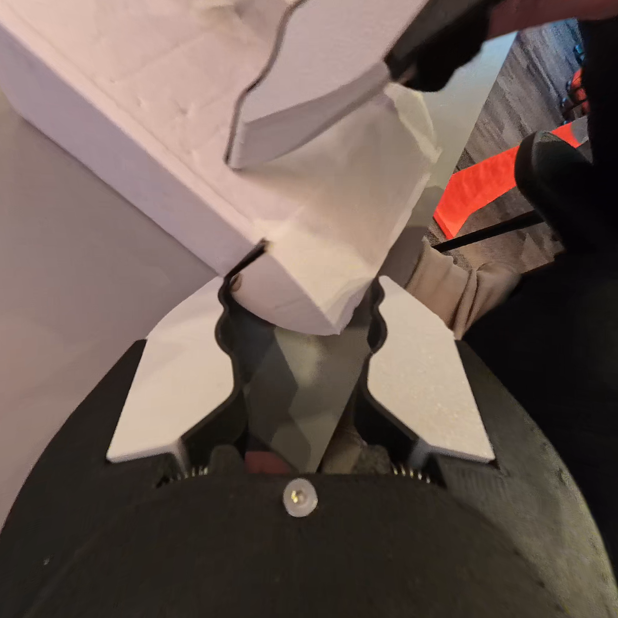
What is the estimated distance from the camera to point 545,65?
9.442ft

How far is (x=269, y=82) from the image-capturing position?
0.074 meters

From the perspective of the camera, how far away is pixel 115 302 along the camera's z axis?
11.8cm

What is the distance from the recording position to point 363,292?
0.432 ft

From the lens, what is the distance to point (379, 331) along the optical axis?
0.318ft

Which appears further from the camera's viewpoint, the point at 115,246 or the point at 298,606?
the point at 115,246

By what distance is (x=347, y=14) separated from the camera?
0.205ft

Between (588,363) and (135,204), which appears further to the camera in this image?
(588,363)

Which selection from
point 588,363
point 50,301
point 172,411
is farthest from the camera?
point 588,363

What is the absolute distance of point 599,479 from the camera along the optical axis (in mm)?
126

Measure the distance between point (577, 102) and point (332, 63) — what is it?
4.353m

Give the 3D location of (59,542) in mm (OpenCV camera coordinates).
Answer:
(-42, 39, 47)

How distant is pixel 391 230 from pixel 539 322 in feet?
0.473

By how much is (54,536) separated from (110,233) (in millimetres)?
111

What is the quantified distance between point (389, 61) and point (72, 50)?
9.0 cm

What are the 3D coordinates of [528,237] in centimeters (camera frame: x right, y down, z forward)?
(151.4, -50.1, 198.4)

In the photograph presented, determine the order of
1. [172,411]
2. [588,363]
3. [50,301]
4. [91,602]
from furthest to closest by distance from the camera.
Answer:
[588,363], [50,301], [172,411], [91,602]

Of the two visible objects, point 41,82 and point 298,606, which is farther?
point 41,82

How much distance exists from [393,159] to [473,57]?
55mm

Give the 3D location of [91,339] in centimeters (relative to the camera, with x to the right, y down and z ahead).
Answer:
(-8.8, 1.2, 11.2)

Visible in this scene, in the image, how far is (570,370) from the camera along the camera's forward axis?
0.525 feet

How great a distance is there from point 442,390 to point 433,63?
0.094 m

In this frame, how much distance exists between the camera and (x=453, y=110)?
288 millimetres
